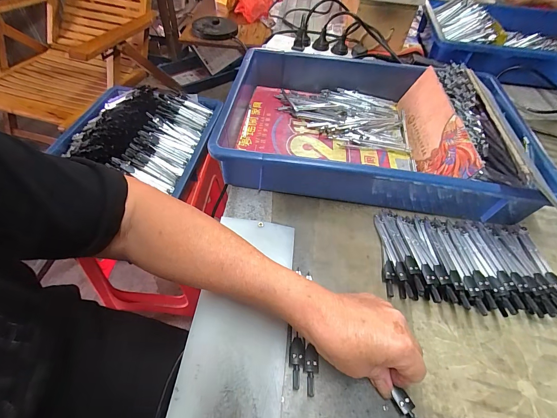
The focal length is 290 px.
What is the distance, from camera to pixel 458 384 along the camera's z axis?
0.926 ft

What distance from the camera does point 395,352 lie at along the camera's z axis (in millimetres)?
226

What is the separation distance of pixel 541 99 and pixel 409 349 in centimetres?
65.3

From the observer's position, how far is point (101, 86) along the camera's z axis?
105.9cm

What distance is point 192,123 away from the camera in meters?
0.637

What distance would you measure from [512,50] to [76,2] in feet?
4.709

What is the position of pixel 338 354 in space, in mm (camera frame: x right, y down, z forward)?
(47, 114, 234)

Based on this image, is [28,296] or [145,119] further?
[145,119]

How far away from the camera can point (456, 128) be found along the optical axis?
0.392 meters

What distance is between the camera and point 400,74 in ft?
1.637

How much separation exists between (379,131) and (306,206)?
0.640ft

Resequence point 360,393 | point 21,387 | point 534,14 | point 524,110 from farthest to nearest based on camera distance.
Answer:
point 534,14 → point 524,110 → point 360,393 → point 21,387

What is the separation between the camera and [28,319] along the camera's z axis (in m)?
0.208

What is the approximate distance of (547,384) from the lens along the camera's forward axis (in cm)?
28.8

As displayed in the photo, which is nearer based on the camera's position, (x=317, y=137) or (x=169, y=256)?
(x=169, y=256)

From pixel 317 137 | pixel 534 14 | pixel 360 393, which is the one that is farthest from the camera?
pixel 534 14

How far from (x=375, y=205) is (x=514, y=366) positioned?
21.4cm

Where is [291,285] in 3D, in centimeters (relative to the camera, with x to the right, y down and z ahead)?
(1.0, 6.4, 24.7)

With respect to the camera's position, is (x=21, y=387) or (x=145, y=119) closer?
(x=21, y=387)

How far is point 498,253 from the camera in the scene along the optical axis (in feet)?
1.135

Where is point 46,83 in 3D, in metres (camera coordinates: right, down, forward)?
(-0.852, -0.462, 1.026)

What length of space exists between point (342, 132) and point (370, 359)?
34.6 centimetres

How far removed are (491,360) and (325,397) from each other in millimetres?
171
